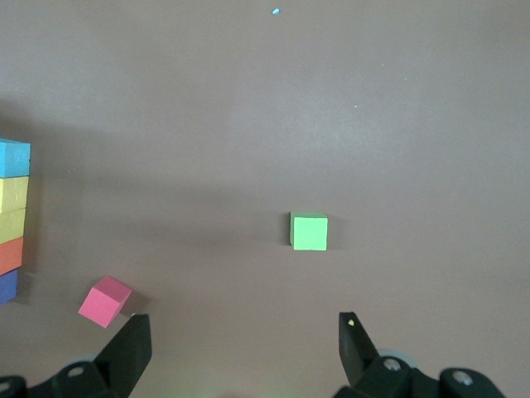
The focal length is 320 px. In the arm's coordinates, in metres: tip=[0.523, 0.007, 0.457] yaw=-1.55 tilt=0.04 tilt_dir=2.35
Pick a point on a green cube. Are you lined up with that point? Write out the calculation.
Green cube: pixel (308, 225)
Spot straight below the gripper: (265, 197)
Offset right in the picture ≈ 0.075 m
Offset up in the picture ≈ -0.045 m
Picture right, in the arm's axes = (cos(yaw), sin(yaw)) = (cos(-1.55), sin(-1.55)) = (0.021, -1.000)
Picture up, in the arm's axes = (-sin(yaw), cos(yaw)) = (1.000, 0.021)
Move = offset right * picture right + offset up * picture up = 0.075 * (0.021, -1.000) + (-0.045) * (1.000, 0.021) = (-0.043, -0.076) m
New position = tip + move = (0.523, 0.007) + (-0.043, -0.076) = (0.480, -0.069) m
Distance to move = sqrt((-0.043)^2 + (-0.076)^2) = 0.087 m
Lined up (within 0.02 m)? 0.087 >= 0.02, so no
